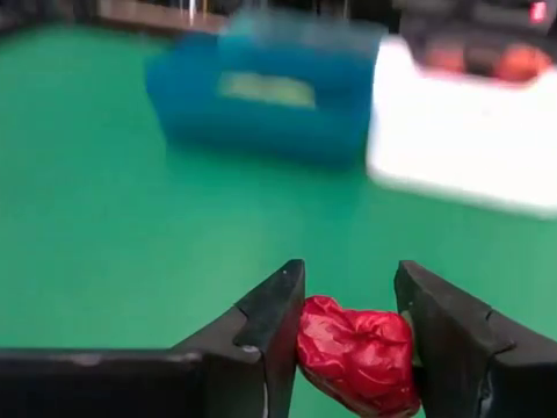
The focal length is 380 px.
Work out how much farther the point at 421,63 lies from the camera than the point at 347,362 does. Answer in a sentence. The point at 421,63 sits deeper in the scene than the point at 347,362, by 320 mm.
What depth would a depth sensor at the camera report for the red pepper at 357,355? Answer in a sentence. The range from the camera to the red pepper at 357,355 is 78 mm.
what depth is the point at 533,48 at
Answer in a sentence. From where the picture was taken, the point at 533,48 is about 401 mm away.
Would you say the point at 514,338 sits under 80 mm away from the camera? Yep.
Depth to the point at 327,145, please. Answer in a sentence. The distance from the camera to the point at 327,145 comes out to 304 mm.
